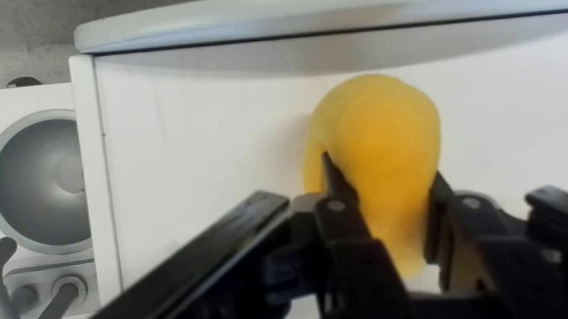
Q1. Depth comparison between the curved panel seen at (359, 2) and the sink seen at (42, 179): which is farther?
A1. That would be the sink.

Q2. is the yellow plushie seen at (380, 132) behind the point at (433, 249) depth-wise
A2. Yes.

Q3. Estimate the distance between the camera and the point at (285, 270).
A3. 115 millimeters.

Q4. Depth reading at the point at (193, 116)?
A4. I'd say 203 millimeters.

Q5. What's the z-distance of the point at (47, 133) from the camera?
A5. Close to 571 millimeters.

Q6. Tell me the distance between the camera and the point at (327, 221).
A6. Looks like 122 millimeters.

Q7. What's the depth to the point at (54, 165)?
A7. Around 599 millimeters.

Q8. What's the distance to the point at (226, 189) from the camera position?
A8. It's 209 millimeters away.

